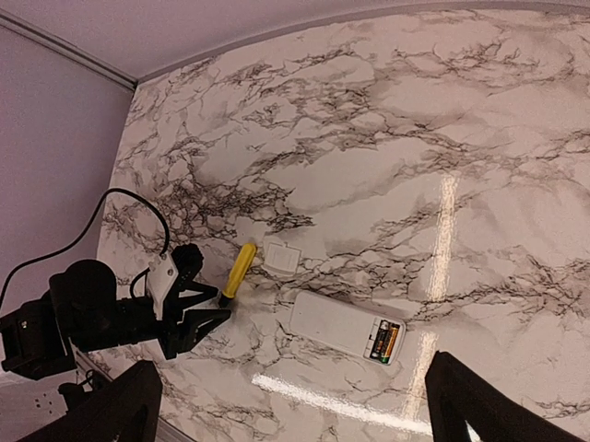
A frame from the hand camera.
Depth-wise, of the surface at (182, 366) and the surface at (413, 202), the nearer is the surface at (413, 202).
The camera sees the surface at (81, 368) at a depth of 25 inches.
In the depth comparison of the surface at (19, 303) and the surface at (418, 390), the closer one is the surface at (418, 390).
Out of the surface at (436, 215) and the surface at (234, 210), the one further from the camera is the surface at (234, 210).
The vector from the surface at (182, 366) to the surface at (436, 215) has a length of 17 inches.
